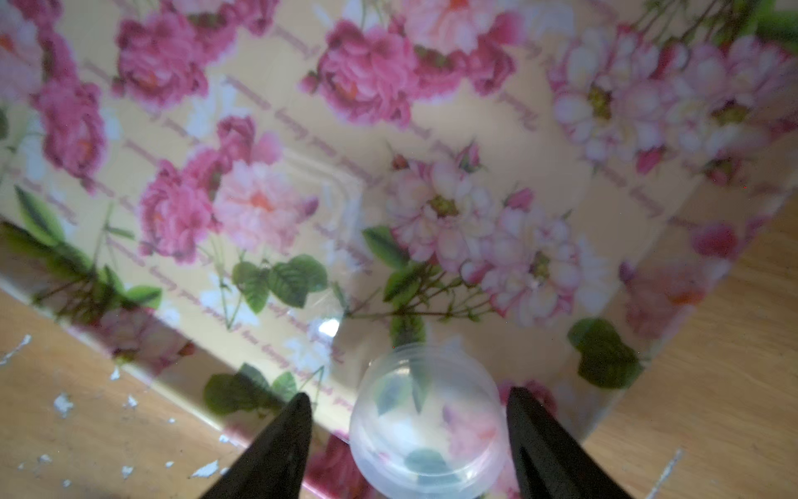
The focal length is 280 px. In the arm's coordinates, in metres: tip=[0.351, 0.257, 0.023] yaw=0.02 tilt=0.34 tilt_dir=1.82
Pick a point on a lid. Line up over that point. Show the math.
Lid: pixel (428, 427)
Where the gripper would land: (406, 398)
Gap right in the image ≈ 0.008 m
Gap up in the image ≈ -0.010 m
Image right, in the arm's axes = (cos(yaw), sin(yaw)) = (cos(0.02), sin(0.02)) = (1.000, 0.020)
Image up, in the arm's axes = (-sin(yaw), cos(yaw)) = (-0.020, 1.000)
Move = gap right × image right + gap up × image up = 0.008 × (1.000, 0.020) + (-0.010) × (-0.020, 1.000) = (0.008, -0.010) m
New position = tip + move = (0.351, 0.257) + (0.008, -0.010) = (0.359, 0.247) m
Length of the move = √(0.008² + (-0.010)²) = 0.013 m
Lined up already (within 0.02 m)? 0.013 < 0.02, so yes
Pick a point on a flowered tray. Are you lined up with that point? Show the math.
Flowered tray: pixel (297, 186)
Where the gripper would land: (406, 398)
Gap right in the image ≈ -0.039 m
Gap up in the image ≈ 0.070 m
Image right, in the arm's axes = (cos(yaw), sin(yaw)) = (cos(0.02), sin(0.02)) = (1.000, 0.020)
Image up, in the arm's axes = (-sin(yaw), cos(yaw)) = (-0.020, 1.000)
Move = gap right × image right + gap up × image up = -0.039 × (1.000, 0.020) + 0.070 × (-0.020, 1.000) = (-0.040, 0.069) m
New position = tip + move = (0.351, 0.257) + (-0.040, 0.069) = (0.311, 0.326) m
Length of the move = √((-0.040)² + 0.069²) = 0.080 m
Lined up (within 0.02 m)? 0.080 ≥ 0.02, so no
